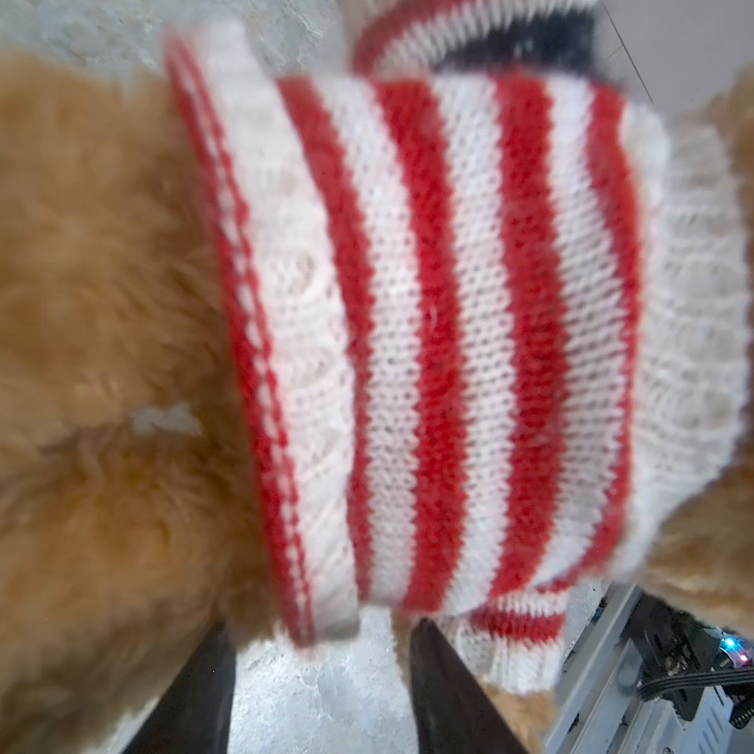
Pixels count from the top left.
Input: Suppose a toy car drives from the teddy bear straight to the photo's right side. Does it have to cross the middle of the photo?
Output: yes
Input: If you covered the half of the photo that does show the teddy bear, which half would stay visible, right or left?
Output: right
